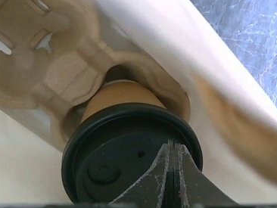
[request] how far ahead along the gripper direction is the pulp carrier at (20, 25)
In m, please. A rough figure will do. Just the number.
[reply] 0.12
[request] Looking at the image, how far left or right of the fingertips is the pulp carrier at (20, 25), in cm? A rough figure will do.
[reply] left: 12
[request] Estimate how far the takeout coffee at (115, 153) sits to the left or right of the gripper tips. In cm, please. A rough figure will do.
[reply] left: 4
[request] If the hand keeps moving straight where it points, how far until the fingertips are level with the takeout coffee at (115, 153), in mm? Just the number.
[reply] 16
